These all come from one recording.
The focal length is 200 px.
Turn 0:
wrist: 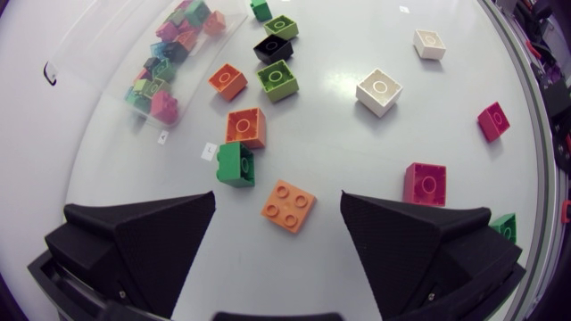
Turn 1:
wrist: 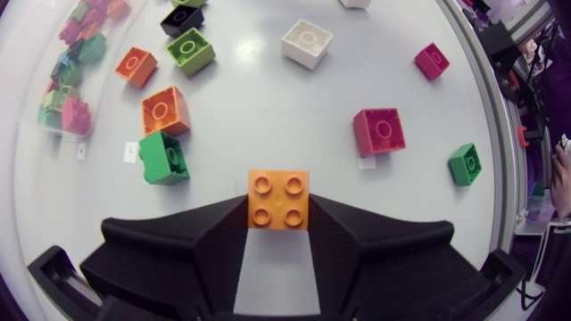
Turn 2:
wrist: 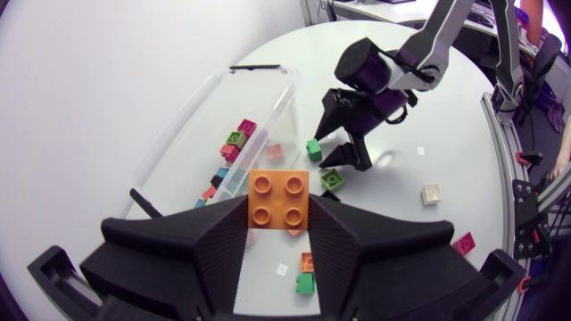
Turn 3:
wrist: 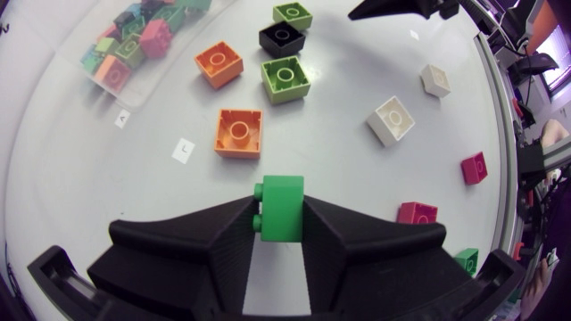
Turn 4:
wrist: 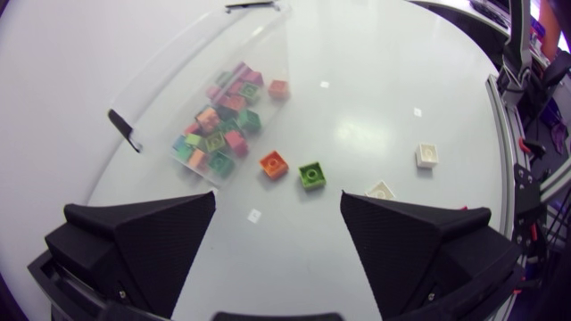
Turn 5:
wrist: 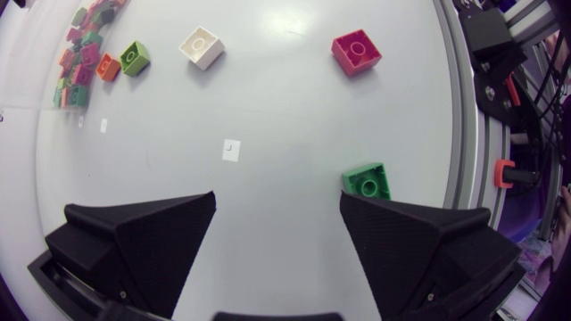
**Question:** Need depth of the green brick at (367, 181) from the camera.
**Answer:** 5.5 inches.

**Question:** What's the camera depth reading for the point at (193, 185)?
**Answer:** 7.0 inches.

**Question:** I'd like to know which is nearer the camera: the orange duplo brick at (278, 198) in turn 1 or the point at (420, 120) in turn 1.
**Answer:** The orange duplo brick at (278, 198) in turn 1.

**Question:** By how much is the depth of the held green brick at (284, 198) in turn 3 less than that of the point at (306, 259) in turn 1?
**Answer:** 1.3 inches.

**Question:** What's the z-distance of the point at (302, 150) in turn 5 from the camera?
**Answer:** 6.6 inches.

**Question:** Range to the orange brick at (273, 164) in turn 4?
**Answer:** 12.0 inches.

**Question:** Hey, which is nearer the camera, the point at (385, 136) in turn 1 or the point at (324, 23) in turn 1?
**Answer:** The point at (385, 136) in turn 1.

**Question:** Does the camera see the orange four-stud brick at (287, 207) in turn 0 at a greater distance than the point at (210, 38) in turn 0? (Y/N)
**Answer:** N.

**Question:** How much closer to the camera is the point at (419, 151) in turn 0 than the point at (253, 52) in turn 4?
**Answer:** 3.5 inches.

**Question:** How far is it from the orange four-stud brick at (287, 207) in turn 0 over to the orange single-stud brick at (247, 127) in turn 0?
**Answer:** 3.3 inches.

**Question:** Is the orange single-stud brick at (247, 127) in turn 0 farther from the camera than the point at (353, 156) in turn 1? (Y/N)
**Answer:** Y.

